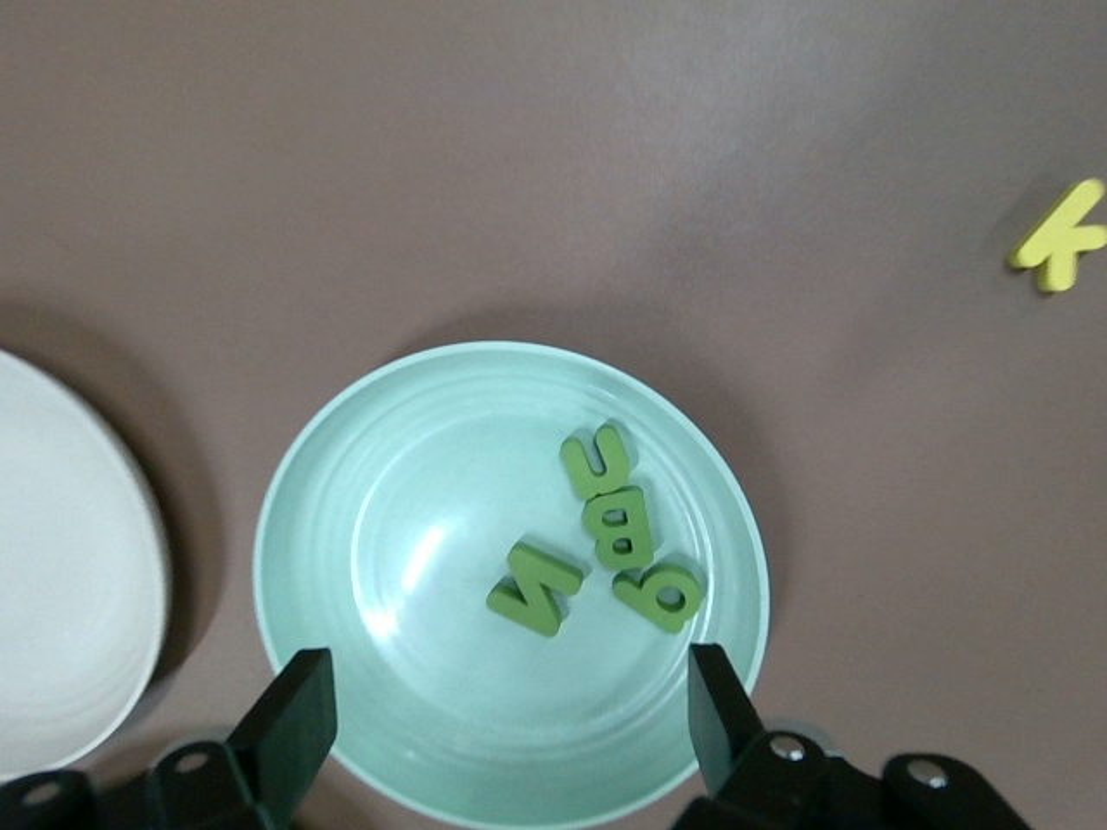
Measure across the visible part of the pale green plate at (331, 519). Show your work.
Physical size ≈ 19.8 cm
Edge pixels: (253, 586), (768, 586)
Size in the image = 768 - 253 = 515 px
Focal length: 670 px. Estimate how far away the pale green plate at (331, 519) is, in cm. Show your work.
Depth = focal length · physical size / size in the image = 670 · 19.8 / 515 = 25.8 cm
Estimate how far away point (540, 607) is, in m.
0.27
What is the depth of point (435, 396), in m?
0.26
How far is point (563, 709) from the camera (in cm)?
28.2
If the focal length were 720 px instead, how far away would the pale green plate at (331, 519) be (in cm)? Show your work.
Depth = focal length · physical size / size in the image = 720 · 19.8 / 515 = 27.7 cm
